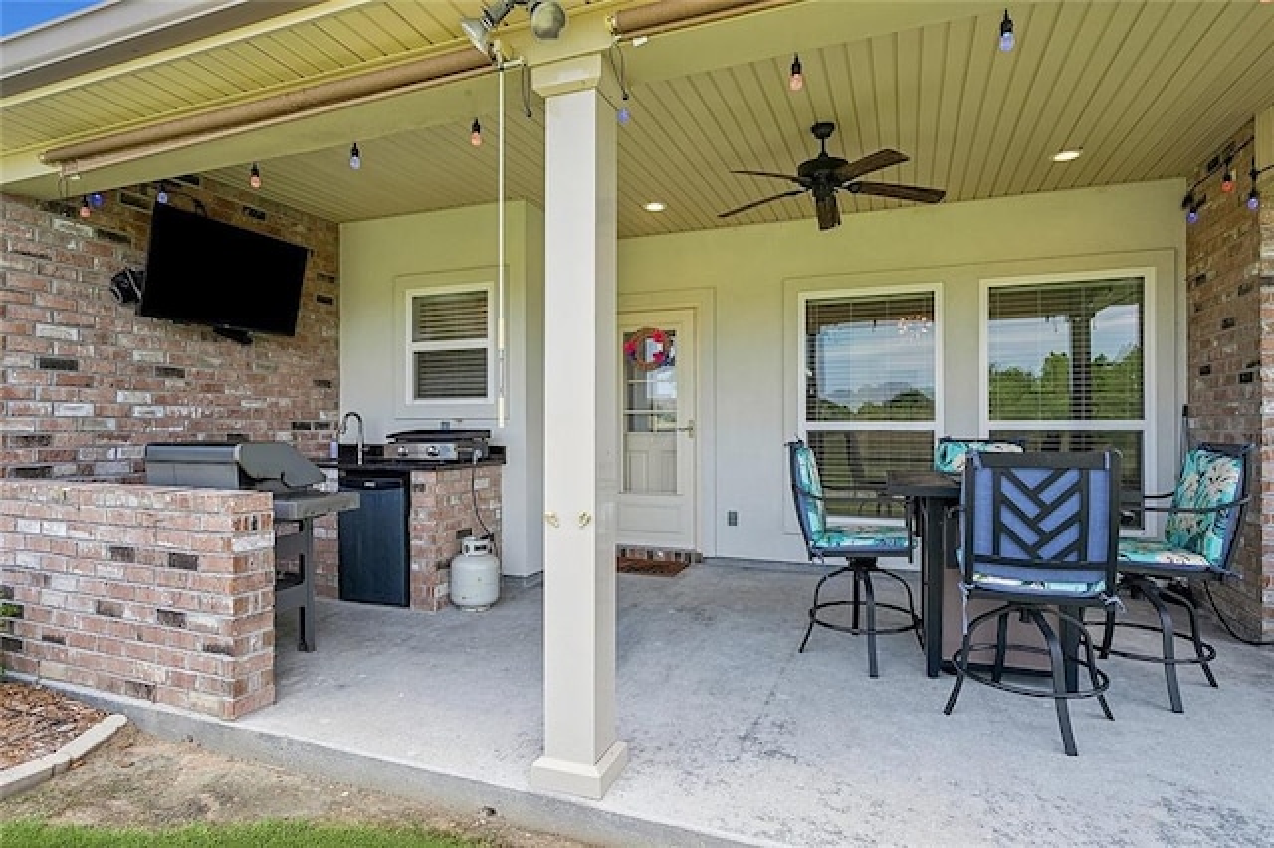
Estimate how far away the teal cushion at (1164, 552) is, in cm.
280.1
